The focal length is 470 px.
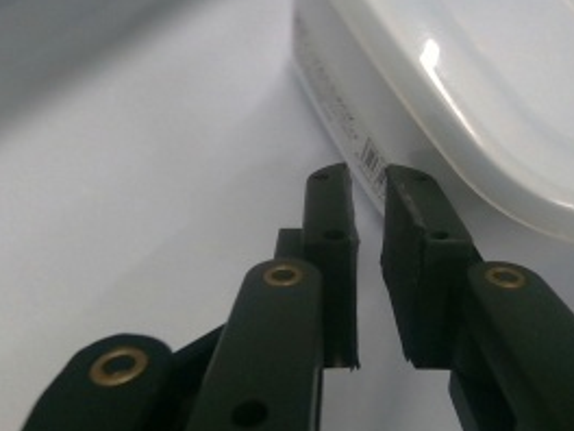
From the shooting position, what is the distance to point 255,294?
0.073 meters

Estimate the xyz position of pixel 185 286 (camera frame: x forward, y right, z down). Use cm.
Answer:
(12.9, -2.6, 1.9)

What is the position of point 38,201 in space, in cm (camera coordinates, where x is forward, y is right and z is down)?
(13.6, -6.8, -0.4)

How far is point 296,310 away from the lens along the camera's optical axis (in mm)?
69

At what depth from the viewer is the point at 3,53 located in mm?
153

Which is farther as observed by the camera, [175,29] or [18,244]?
[175,29]

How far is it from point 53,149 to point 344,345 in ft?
0.345

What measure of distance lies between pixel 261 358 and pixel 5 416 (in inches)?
3.48

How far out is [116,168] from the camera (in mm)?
140

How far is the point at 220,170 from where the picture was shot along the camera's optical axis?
0.142m

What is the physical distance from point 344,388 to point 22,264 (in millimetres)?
89

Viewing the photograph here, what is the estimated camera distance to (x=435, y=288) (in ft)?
0.259

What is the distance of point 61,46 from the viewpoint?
155 mm

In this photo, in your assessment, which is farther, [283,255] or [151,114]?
[151,114]

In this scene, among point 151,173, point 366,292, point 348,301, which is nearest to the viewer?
point 348,301

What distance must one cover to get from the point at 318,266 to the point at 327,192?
24mm

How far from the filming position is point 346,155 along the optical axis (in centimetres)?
13.9

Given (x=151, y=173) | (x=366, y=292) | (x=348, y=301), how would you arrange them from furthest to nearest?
(x=151, y=173) > (x=366, y=292) > (x=348, y=301)

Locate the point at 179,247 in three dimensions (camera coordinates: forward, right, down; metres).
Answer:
(0.133, -0.029, 0.009)

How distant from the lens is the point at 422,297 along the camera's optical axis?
8.0cm

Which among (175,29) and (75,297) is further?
(175,29)
